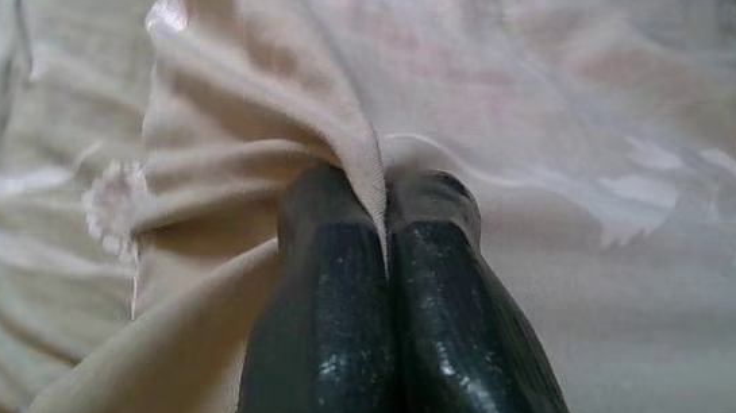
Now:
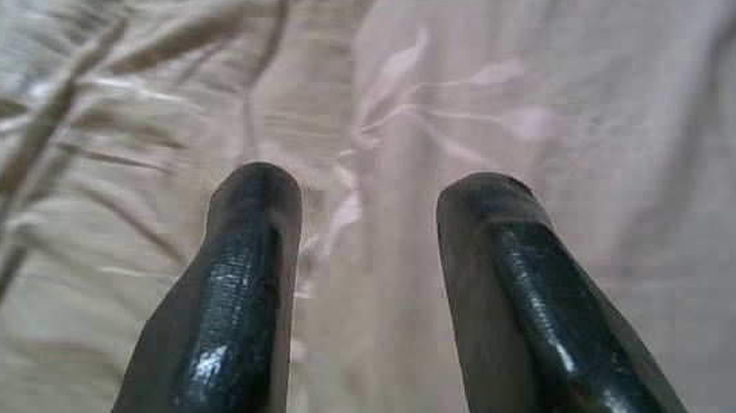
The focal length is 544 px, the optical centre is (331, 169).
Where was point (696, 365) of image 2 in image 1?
hidden
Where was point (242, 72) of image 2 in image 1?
out of view
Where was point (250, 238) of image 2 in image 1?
on the gripper
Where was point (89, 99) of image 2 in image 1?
out of view
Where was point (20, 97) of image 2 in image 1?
out of view
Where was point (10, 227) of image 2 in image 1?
out of view
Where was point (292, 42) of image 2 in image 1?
out of view
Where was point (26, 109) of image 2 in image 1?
out of view
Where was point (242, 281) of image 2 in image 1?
on the gripper
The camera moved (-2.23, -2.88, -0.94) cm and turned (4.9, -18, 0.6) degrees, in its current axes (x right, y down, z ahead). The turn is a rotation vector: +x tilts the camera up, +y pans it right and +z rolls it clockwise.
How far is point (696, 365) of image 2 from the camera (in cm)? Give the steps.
In image 1: hidden, so can't triangulate
Depth by eye ≈ 21.1 cm
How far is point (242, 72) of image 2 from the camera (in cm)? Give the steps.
In image 1: out of view, so can't triangulate
Depth by eye ≈ 44.8 cm
